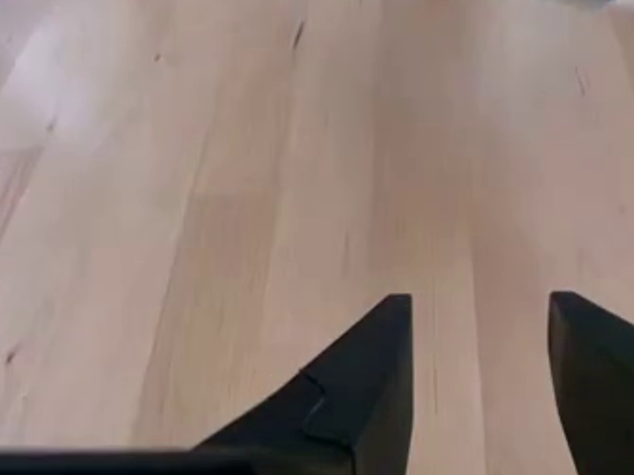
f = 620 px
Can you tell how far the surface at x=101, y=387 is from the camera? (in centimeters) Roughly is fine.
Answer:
28 centimeters
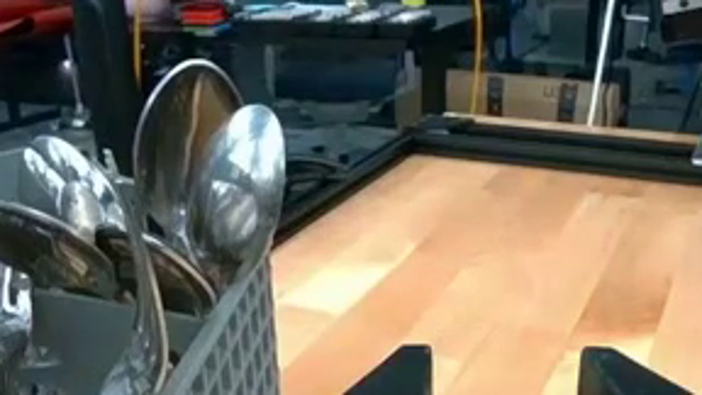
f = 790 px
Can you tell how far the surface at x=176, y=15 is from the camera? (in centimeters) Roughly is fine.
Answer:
247 centimeters
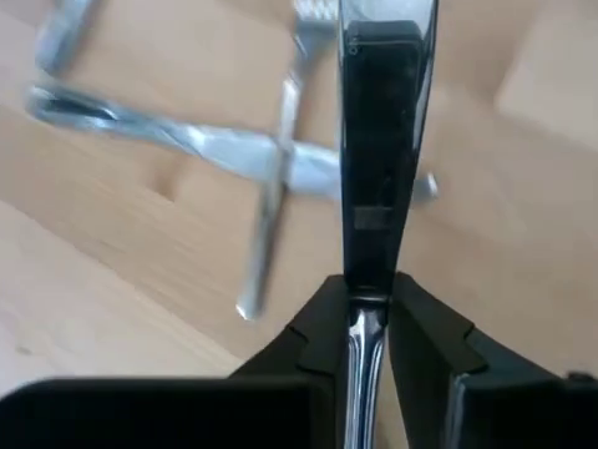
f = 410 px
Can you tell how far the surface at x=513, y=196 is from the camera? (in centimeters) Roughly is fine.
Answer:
14 centimeters
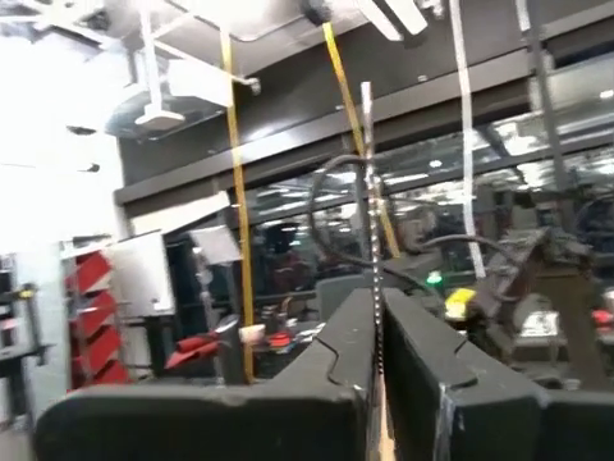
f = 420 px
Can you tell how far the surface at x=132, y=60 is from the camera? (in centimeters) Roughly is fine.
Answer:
352 centimeters
